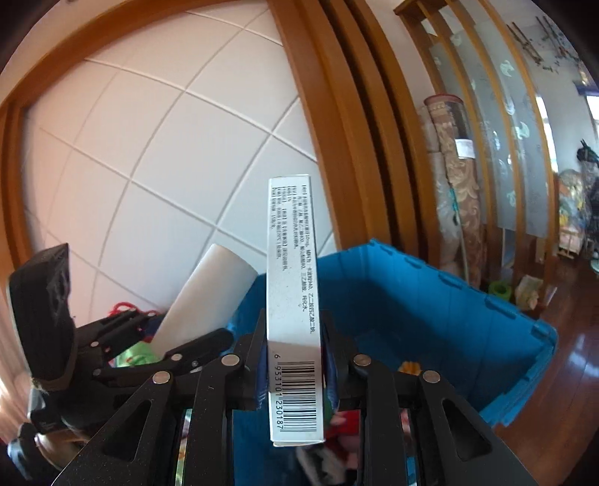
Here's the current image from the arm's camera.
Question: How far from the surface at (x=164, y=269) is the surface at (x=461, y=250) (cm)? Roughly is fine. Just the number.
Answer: 131

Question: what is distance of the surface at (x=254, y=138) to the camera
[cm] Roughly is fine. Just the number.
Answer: 77

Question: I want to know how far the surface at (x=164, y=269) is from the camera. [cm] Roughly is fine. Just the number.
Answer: 80

